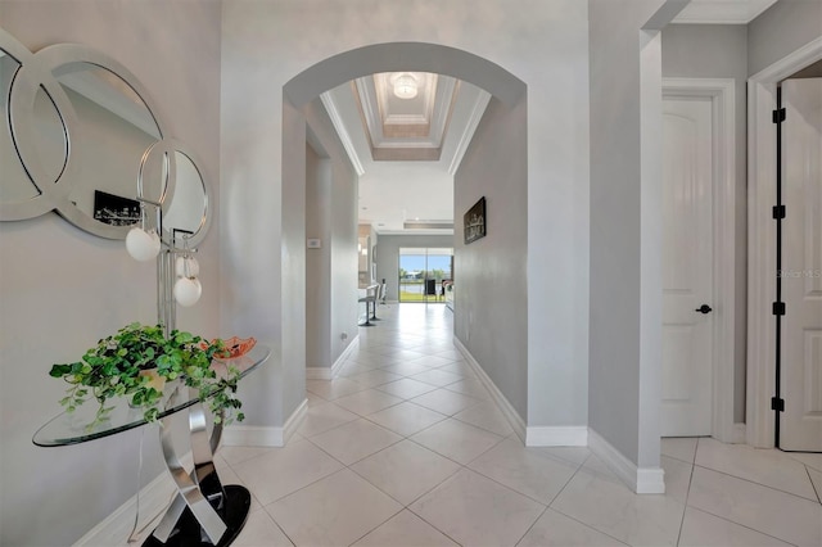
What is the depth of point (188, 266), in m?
1.311
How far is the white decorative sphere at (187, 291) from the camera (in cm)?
125.5
